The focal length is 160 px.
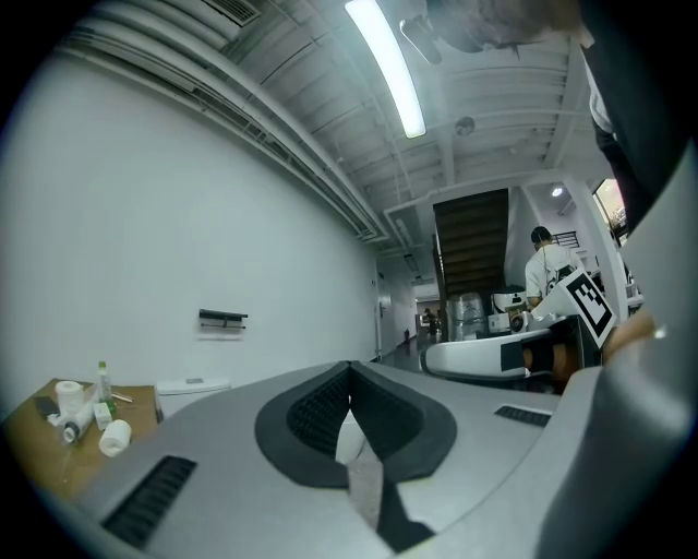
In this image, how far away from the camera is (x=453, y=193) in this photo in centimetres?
198.9

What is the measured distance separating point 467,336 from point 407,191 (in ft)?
7.903

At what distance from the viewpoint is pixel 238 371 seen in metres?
0.888

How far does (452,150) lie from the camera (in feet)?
4.585

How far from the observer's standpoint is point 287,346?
1281 millimetres

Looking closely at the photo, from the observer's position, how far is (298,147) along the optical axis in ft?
4.166

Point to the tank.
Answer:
[192, 390]

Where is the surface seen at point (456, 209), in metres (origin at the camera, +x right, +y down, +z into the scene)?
(1.743, -1.140, 2.246)

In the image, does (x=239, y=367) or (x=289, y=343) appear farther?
(x=289, y=343)

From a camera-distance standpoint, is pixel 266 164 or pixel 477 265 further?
pixel 477 265

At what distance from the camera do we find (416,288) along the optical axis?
4278 mm

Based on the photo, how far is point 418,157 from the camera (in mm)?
1728

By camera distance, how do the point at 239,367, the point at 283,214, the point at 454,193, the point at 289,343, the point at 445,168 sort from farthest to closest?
the point at 454,193, the point at 445,168, the point at 283,214, the point at 289,343, the point at 239,367

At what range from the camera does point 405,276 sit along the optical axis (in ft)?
13.909

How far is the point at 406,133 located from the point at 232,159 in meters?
1.522

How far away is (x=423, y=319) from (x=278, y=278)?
3999 millimetres

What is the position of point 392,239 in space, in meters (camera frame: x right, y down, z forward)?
(0.955, -0.870, 3.425)

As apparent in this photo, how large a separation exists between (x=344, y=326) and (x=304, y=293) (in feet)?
2.558
